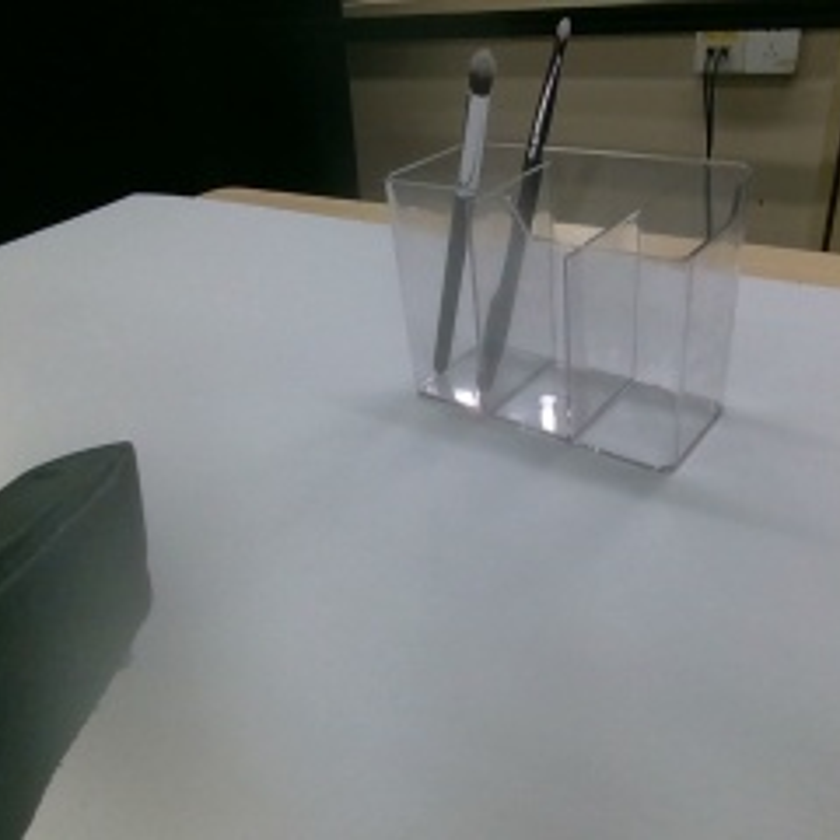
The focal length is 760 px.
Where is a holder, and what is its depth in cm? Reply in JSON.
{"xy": [575, 306], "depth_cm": 27.1}
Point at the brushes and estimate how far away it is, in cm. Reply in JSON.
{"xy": [460, 232], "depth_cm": 28.8}
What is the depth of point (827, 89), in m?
1.308
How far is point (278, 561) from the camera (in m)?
0.268
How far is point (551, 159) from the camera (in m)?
0.314
